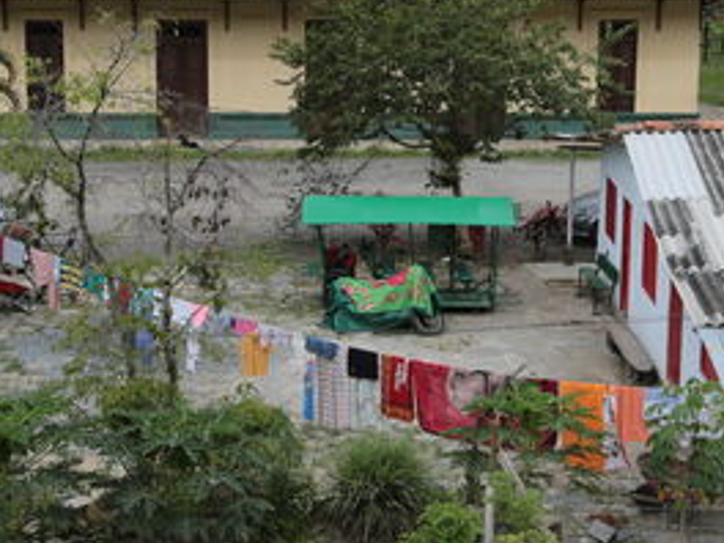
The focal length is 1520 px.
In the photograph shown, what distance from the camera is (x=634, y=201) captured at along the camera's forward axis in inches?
654

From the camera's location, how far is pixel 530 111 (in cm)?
2038

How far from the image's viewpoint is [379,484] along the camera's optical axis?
11526 mm

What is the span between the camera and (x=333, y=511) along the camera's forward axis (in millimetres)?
11555

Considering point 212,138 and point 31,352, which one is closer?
point 31,352

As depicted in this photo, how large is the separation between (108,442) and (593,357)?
7.46m

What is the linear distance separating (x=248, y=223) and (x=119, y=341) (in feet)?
27.8

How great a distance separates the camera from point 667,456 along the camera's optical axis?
10731 mm

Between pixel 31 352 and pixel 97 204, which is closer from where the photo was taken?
pixel 31 352

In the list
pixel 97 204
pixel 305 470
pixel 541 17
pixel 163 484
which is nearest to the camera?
pixel 163 484

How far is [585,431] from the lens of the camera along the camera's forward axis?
11.5 m

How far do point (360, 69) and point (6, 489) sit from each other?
1009cm

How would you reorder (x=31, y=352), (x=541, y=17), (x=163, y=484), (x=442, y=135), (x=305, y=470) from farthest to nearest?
(x=541, y=17)
(x=442, y=135)
(x=31, y=352)
(x=305, y=470)
(x=163, y=484)

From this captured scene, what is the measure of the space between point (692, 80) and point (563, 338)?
525 inches

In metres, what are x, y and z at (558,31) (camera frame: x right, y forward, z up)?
(2.69, 20.88, 3.30)

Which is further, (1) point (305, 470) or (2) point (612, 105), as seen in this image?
(2) point (612, 105)

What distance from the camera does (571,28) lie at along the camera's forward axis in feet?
94.8

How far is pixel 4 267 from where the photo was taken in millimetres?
18392

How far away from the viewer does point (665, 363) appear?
49.4 ft

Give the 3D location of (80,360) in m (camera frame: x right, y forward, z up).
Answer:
(-2.25, 12.18, -0.71)

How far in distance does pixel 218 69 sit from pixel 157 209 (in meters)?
6.91

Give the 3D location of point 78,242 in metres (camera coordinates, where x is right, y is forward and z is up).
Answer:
(-3.89, 20.73, 0.39)

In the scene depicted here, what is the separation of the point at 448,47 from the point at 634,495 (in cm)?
832
